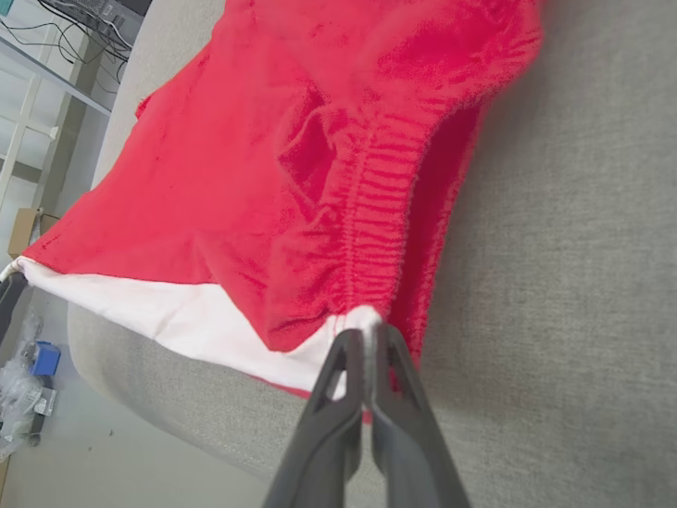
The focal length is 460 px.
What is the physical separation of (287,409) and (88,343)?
11.48 inches

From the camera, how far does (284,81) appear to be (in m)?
0.21

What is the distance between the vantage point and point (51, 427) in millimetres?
1740

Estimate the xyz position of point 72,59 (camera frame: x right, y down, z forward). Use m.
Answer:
(-1.271, -0.924, 2.335)

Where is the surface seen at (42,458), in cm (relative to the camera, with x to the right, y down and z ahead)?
(-113.6, 78.1, 171.6)

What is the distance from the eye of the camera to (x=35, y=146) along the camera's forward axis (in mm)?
2569

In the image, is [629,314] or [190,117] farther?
[190,117]

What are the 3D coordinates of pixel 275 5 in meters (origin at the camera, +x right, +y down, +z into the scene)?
(-0.028, -0.110, 0.215)

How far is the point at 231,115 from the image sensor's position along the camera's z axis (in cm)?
24.3

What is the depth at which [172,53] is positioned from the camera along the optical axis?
396 mm

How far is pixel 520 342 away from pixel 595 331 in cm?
2.0

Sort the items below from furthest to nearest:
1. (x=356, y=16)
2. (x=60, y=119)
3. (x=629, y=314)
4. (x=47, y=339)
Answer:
(x=60, y=119), (x=47, y=339), (x=356, y=16), (x=629, y=314)

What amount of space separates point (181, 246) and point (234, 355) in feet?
0.26

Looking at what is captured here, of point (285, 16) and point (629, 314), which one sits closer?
point (629, 314)

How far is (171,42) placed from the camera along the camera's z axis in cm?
40.7

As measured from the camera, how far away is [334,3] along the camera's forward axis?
188mm

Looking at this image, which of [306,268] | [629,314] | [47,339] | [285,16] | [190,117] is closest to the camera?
[629,314]

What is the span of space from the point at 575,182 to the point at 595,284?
0.03 meters

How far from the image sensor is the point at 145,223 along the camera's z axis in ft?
0.85

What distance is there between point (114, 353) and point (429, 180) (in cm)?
30.6

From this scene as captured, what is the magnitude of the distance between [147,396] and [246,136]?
0.18 metres

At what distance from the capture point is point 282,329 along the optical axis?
0.15 metres

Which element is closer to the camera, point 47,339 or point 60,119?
point 47,339
